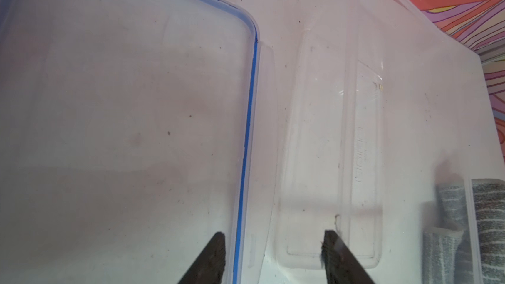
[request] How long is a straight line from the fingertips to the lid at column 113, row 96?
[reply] 13.1 cm
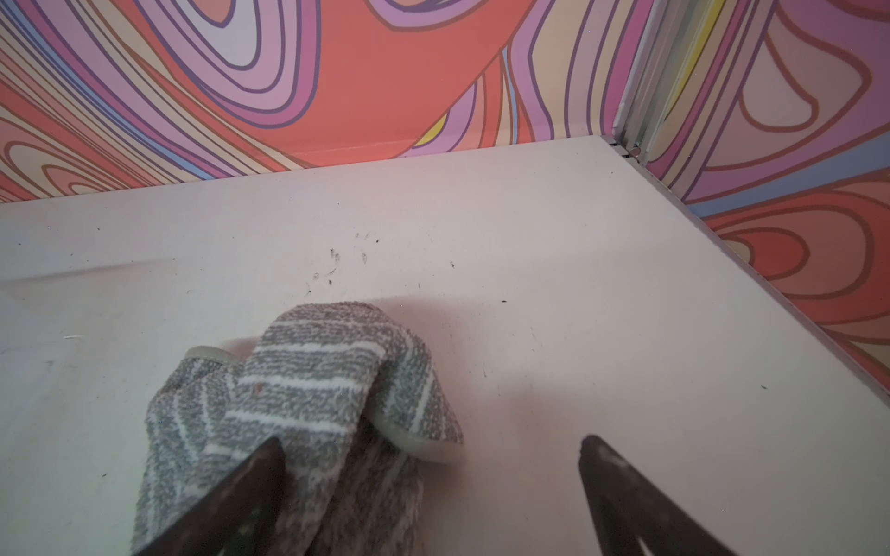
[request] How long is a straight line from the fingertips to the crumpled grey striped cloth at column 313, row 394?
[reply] 4.4 cm
